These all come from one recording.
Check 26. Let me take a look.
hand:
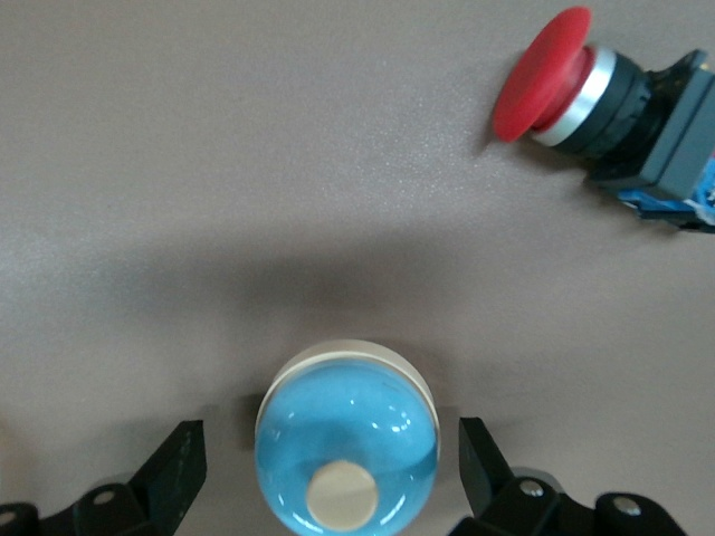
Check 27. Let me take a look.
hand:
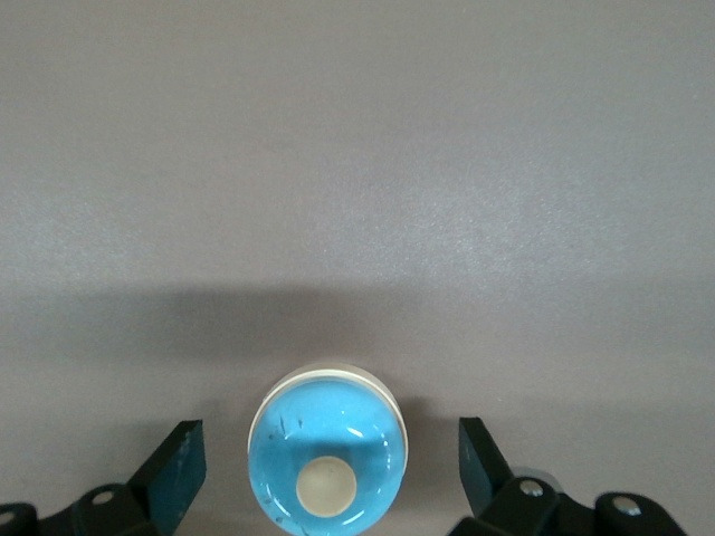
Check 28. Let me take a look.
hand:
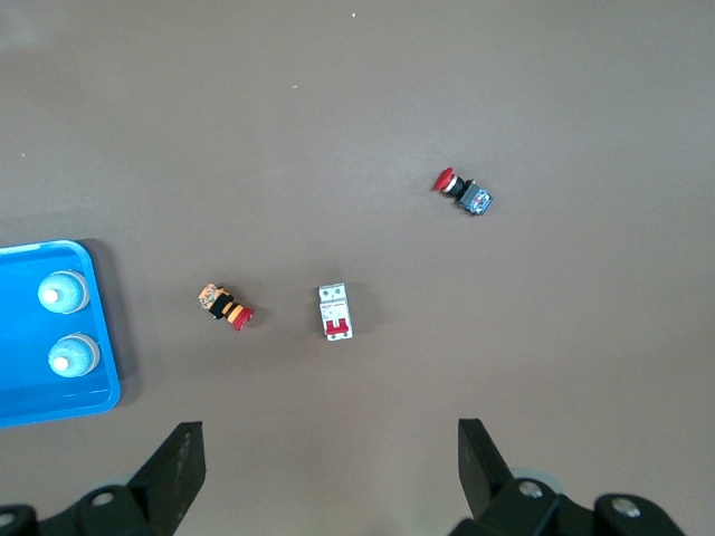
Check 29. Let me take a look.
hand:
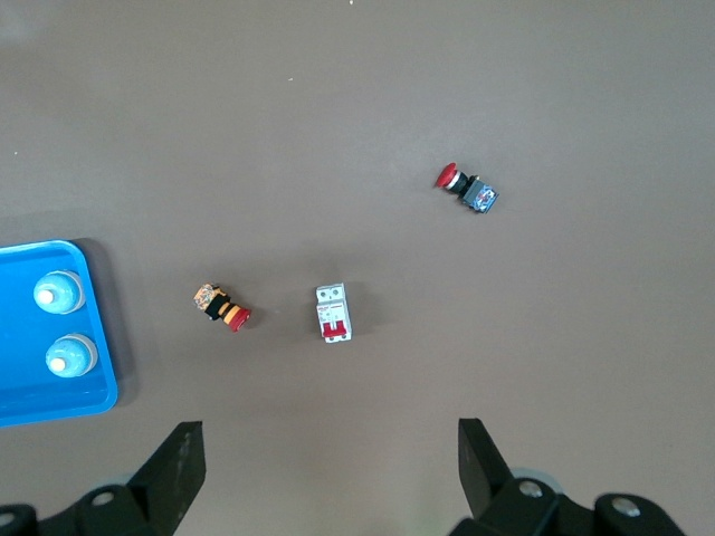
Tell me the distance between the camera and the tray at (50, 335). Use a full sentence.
The tray at (50, 335) sits 65.2 centimetres from the camera.
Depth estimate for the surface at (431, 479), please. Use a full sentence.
The surface at (431, 479) is at a depth of 68.5 centimetres.
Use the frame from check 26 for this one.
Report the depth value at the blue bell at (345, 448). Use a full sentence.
The camera sees the blue bell at (345, 448) at a depth of 12.1 centimetres.
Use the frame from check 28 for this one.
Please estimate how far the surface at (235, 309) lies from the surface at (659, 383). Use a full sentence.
The vector from the surface at (235, 309) to the surface at (659, 383) has a length of 67.3 centimetres.
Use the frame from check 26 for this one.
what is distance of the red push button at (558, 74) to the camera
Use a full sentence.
The distance between the lens and the red push button at (558, 74) is 10.6 centimetres.
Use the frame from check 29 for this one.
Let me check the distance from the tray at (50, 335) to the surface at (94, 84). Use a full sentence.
The direct distance between the tray at (50, 335) and the surface at (94, 84) works out to 37.6 centimetres.
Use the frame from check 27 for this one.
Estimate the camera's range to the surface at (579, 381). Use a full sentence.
The camera sees the surface at (579, 381) at a depth of 18.1 centimetres.
